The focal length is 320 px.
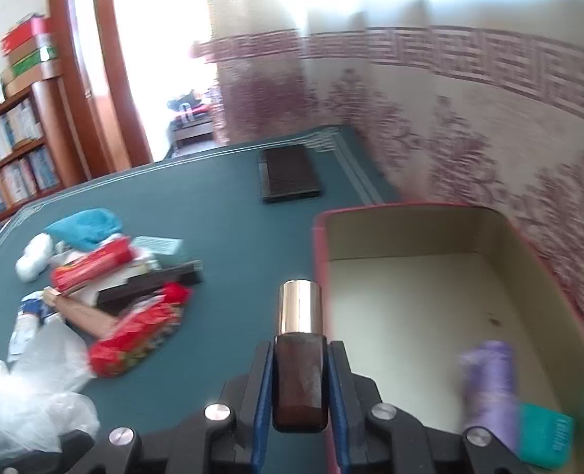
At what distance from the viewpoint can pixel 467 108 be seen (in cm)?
23.4

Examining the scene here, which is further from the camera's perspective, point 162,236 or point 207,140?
point 207,140

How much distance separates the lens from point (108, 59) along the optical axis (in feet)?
6.18

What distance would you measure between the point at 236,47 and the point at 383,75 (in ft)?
1.02

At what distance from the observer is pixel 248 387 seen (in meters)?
0.09

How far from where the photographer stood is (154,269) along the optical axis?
30.9 cm

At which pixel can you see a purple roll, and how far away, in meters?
[488,382], 0.156 meters

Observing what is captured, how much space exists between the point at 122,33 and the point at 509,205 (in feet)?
9.03

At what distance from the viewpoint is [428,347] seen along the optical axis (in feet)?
0.71

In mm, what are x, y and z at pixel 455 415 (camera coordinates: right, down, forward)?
(109, 115, 169)

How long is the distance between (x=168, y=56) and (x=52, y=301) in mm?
3424

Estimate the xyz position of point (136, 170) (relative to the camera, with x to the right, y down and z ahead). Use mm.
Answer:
(-306, -137, 579)

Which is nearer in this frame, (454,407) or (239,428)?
(239,428)

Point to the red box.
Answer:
(579, 309)

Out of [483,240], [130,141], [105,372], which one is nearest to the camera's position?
[105,372]

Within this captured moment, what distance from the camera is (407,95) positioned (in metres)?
0.33

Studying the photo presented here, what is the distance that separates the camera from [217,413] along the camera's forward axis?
73 millimetres

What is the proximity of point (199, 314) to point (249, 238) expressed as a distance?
11.0 cm

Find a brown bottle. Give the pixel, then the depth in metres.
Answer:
(299, 382), 0.099 metres

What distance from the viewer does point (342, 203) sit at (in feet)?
1.26
